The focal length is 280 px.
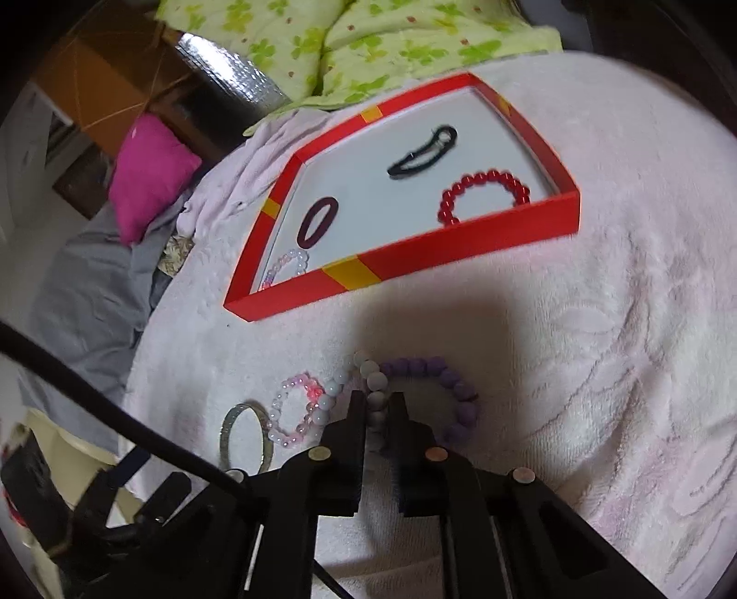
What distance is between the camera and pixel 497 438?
0.105 metres

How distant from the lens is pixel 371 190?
227 millimetres

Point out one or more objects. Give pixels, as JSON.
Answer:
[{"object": "black cable", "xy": [92, 406]}, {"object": "purple bracelet", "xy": [456, 392]}, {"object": "white bead bracelet", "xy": [369, 369]}]

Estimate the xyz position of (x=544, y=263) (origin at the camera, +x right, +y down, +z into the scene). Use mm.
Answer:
(90, -32, 128)

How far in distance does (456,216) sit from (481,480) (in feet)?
0.493

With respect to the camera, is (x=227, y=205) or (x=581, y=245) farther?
(x=227, y=205)

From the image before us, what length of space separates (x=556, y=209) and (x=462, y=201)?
0.069 m

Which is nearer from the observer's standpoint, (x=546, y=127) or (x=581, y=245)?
(x=581, y=245)

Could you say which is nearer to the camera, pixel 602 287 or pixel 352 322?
pixel 602 287

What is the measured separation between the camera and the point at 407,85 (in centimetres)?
37.8

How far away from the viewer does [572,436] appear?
88mm

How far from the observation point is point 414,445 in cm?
7.9

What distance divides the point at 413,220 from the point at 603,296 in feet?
0.426

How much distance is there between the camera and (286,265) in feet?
0.802

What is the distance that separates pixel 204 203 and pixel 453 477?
0.726m

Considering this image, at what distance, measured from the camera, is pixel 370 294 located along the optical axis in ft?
0.589

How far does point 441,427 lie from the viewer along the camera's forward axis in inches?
4.71

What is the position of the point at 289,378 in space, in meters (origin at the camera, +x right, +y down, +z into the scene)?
(-0.058, 0.037, 0.186)
